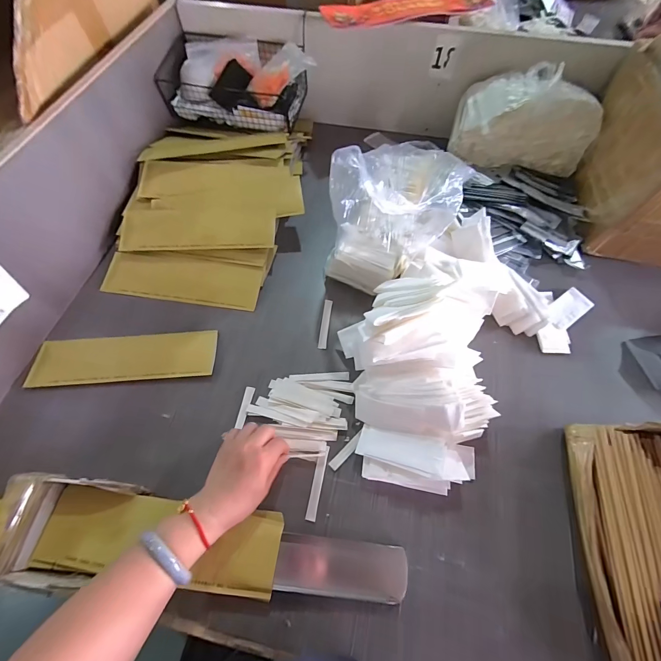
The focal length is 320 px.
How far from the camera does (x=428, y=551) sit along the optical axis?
1.285 ft

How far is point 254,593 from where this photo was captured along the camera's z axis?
1.174ft

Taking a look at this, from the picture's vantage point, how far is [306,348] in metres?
0.521

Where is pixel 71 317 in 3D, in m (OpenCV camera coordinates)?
(-0.442, -0.023, 0.549)

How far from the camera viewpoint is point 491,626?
14.09 inches

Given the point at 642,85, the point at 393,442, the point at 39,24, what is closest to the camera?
the point at 393,442

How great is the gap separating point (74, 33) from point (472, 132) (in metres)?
0.706

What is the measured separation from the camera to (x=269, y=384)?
48.9 cm

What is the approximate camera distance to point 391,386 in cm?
41.3

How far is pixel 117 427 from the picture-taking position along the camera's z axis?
1.499 ft

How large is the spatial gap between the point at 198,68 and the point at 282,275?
0.456 meters

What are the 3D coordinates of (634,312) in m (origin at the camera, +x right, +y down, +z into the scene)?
(0.515, -0.030, 0.548)

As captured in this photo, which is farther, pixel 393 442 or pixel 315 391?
pixel 315 391

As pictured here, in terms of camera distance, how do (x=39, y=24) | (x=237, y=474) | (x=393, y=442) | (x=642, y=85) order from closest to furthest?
(x=237, y=474) → (x=393, y=442) → (x=39, y=24) → (x=642, y=85)

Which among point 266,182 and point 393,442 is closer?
point 393,442

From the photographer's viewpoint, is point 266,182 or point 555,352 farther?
point 266,182

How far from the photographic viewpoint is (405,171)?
0.554 metres

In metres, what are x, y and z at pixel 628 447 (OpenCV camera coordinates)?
(0.368, 0.144, 0.398)

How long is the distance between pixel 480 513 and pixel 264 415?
31.1cm

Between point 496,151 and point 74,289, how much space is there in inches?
33.35

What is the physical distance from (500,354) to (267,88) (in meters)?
0.641

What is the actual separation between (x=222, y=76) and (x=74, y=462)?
2.392 feet

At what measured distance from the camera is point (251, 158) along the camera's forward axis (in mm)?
615
